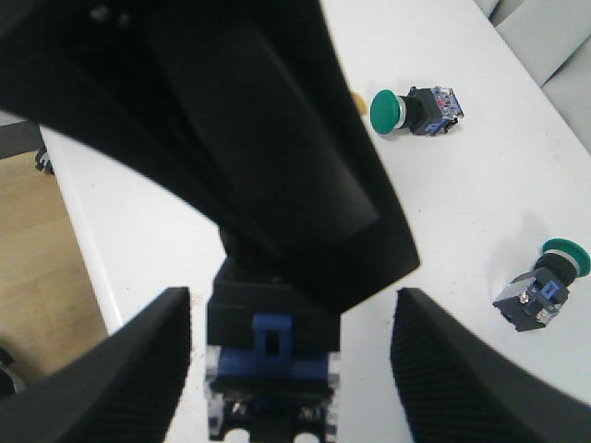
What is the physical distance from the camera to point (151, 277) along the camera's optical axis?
0.31 meters

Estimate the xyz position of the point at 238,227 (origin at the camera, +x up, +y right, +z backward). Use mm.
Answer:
(-3, -9, -76)

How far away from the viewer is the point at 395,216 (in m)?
0.08

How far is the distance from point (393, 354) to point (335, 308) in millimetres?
39

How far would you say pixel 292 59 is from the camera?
6.2 cm

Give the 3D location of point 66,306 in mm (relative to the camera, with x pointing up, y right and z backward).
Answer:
(-196, -459, -933)

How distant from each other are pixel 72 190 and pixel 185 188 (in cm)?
28.2

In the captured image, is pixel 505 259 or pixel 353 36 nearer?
pixel 505 259

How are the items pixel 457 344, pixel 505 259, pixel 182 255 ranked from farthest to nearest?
1. pixel 505 259
2. pixel 182 255
3. pixel 457 344

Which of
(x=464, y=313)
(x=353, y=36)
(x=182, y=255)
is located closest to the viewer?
(x=182, y=255)

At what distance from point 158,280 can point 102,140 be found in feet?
0.85

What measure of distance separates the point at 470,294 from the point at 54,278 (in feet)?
2.83

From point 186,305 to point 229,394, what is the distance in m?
0.03

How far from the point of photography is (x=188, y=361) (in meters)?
0.11

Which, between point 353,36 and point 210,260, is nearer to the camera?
point 210,260

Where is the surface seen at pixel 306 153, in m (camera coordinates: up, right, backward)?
(0.009, 0.002, -0.068)

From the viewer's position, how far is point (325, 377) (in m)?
0.09

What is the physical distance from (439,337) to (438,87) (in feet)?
1.23

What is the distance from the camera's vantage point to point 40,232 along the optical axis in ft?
3.18

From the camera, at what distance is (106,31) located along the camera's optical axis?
57mm

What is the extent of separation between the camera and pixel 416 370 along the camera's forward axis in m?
0.10

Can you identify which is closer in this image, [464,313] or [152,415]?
[152,415]

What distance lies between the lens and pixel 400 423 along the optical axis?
0.31 m
